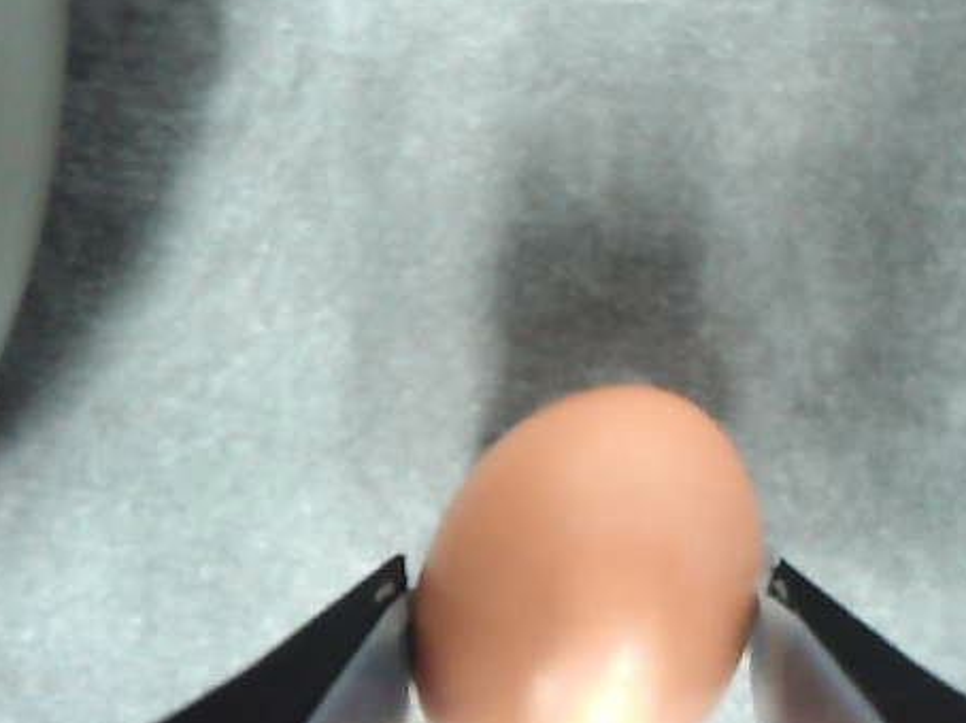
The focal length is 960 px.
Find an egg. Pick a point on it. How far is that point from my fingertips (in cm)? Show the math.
Where the fingertips would meet: at (581, 579), depth ≈ 13.4 cm
Egg: at (581, 615), depth ≈ 10.4 cm
Ahead = object depth − fingertip depth = 10.4 − 13.4 = -3.0 cm
Right of the fingertips ≈ 0.0 cm
Down from the fingertips ≈ -0.2 cm
Straight-line distance = √(ahead² + right² + down²) = √((-3.0)² + 0.0² + (-0.2)²) = 3.0 cm
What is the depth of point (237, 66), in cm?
14.5
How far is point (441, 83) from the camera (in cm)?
14.0
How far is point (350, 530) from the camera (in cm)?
15.5
